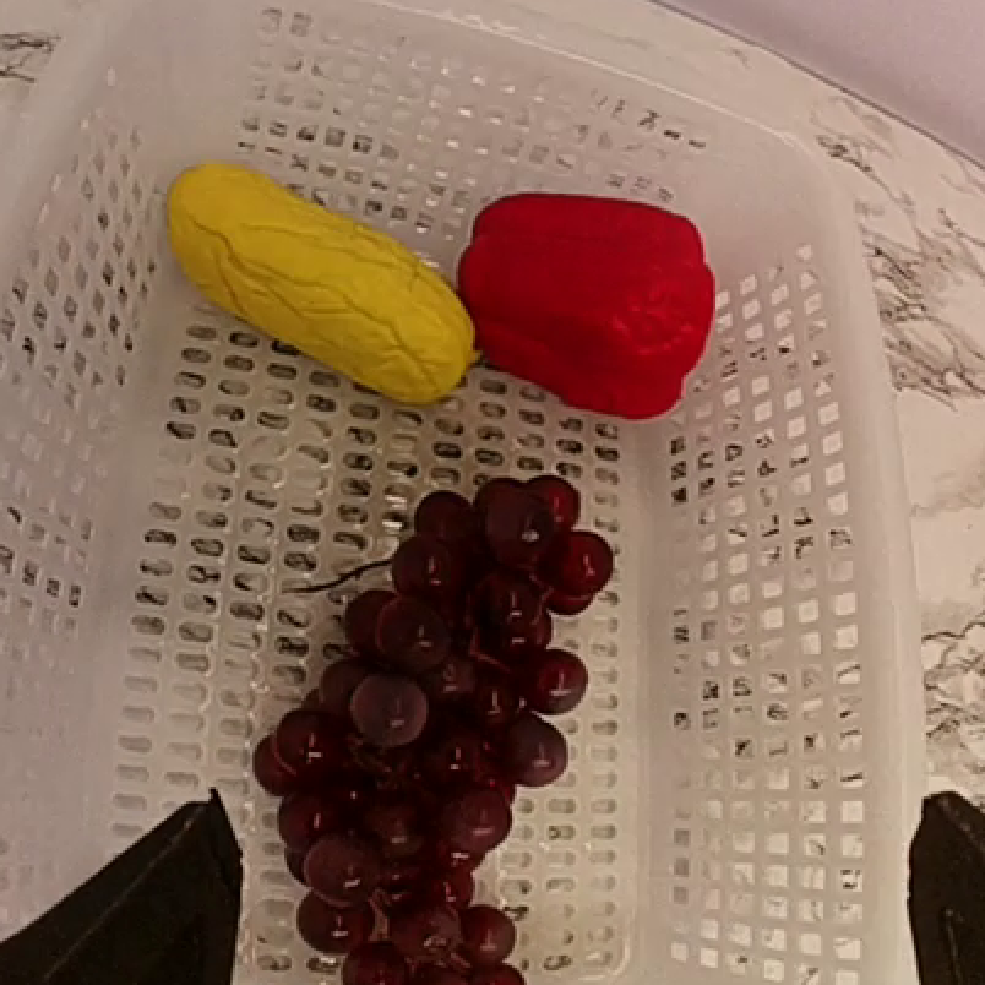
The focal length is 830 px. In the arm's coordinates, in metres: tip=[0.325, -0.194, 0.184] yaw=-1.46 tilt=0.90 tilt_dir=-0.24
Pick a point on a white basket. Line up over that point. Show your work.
White basket: at (116, 481)
Where the gripper would land: (380, 797)
Offset right in the image ≈ -0.088 m
Offset up in the image ≈ 0.092 m
Image right, in the arm's axes = (cos(yaw), sin(yaw)) = (cos(-1.46), sin(-1.46)) = (0.111, -0.994)
Image up, in the arm's axes = (-sin(yaw), cos(yaw)) = (0.994, 0.111)
Move = offset right × image right + offset up × image up = -0.088 × (0.111, -0.994) + 0.092 × (0.994, 0.111) = (0.082, 0.098) m
New position = tip + move = (0.325, -0.194) + (0.082, 0.098) = (0.407, -0.096) m
Distance to move = √(0.082² + 0.098²) = 0.128 m
Lined up before moving (within 0.02 m)? 0.128 ≥ 0.02, so no
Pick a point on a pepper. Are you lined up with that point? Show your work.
Pepper: at (584, 292)
Where the gripper would land: (380, 797)
Offset right in the image ≈ 0.056 m
Offset up in the image ≈ 0.161 m
Image right, in the arm's axes = (cos(yaw), sin(yaw)) = (cos(-1.46), sin(-1.46)) = (0.111, -0.994)
Image up, in the arm's axes = (-sin(yaw), cos(yaw)) = (0.994, 0.111)
Move = offset right × image right + offset up × image up = 0.056 × (0.111, -0.994) + 0.161 × (0.994, 0.111) = (0.166, -0.038) m
New position = tip + move = (0.325, -0.194) + (0.166, -0.038) = (0.491, -0.232) m
Distance to move = √(0.166² + (-0.038)²) = 0.170 m
Lined up (within 0.02 m)? 0.170 ≥ 0.02, so no
